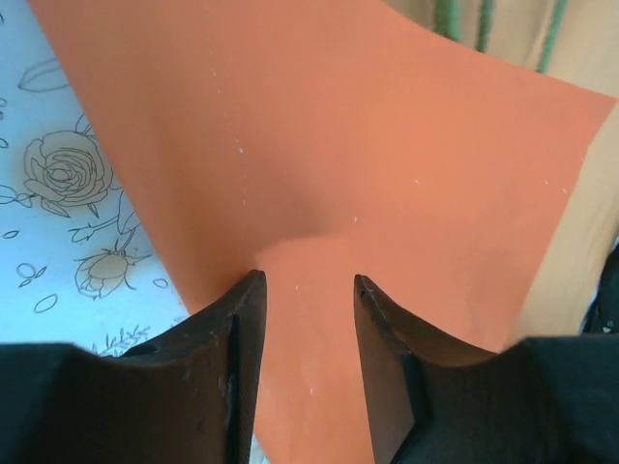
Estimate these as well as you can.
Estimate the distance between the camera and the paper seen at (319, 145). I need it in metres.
The estimated depth of the paper seen at (319, 145) from the camera is 0.173 m.

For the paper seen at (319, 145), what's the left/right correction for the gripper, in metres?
The off-center distance of the paper seen at (319, 145) from the gripper centerline is 0.004 m to the right.

